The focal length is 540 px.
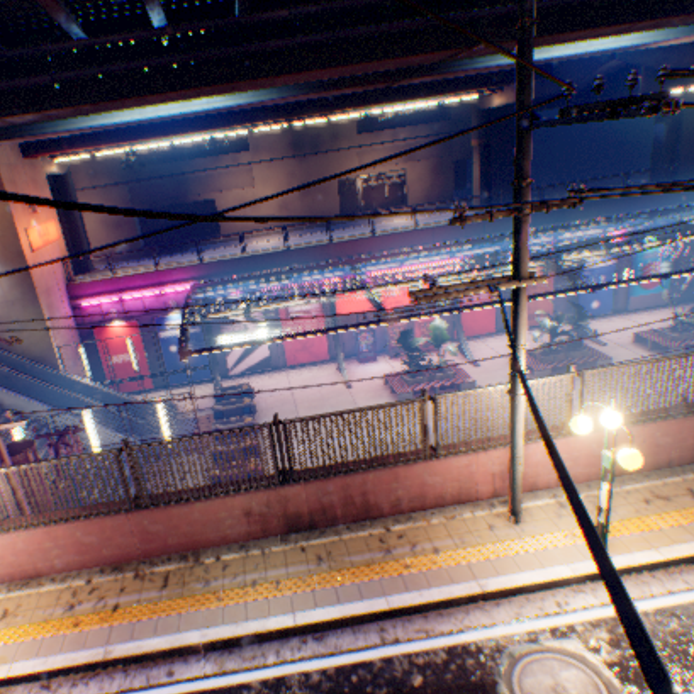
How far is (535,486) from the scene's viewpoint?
1013 centimetres

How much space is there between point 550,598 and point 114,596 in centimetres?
668

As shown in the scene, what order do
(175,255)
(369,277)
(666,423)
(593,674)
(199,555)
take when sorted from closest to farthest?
(593,674), (199,555), (666,423), (369,277), (175,255)

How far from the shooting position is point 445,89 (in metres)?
29.3

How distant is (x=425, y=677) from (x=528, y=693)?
1.22 metres

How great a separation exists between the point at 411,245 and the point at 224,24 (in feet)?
71.4

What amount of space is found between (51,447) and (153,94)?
30.2ft

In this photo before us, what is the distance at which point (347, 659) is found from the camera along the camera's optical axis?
7.28 metres

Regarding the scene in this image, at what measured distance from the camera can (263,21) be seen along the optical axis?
11664 millimetres

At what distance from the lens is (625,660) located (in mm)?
7170

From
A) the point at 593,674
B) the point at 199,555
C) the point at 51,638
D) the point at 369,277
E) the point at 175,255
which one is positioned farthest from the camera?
the point at 175,255

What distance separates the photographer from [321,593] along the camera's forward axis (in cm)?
813

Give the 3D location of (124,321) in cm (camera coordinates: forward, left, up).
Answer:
(2999, 1295, 144)

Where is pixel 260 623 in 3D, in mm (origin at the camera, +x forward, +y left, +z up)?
(7624, 1290, -4034)

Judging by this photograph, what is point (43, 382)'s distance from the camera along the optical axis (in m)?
23.7

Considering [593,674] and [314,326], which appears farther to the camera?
[314,326]

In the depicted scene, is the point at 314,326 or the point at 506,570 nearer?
the point at 506,570

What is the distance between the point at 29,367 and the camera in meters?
25.1

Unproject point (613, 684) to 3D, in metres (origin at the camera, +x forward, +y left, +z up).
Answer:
(6.87, -3.15, -4.09)

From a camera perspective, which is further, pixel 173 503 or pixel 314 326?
pixel 314 326

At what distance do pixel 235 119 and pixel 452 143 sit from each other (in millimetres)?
29232

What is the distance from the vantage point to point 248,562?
883 cm

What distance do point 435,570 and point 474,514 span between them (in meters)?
1.57
